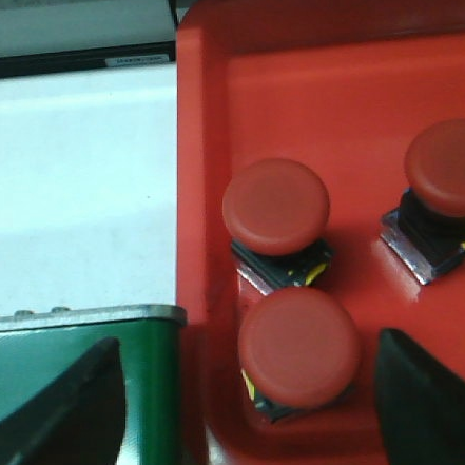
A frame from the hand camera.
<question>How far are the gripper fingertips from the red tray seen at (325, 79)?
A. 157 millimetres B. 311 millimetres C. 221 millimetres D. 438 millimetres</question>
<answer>C</answer>
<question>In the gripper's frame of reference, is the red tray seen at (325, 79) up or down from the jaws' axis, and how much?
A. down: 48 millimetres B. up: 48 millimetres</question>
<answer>B</answer>
